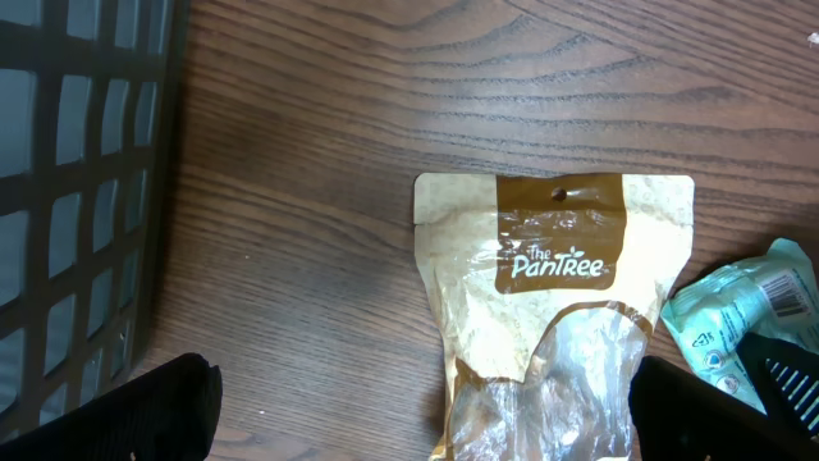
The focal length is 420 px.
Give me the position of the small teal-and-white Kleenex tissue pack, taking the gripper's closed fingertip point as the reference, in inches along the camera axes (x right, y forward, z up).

7.5, 5.1, -0.1

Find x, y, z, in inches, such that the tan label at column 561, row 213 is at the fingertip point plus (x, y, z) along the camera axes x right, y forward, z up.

3.1, 4.7, 1.7

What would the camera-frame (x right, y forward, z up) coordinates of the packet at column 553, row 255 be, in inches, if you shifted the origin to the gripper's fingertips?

3.0, 4.8, 0.8

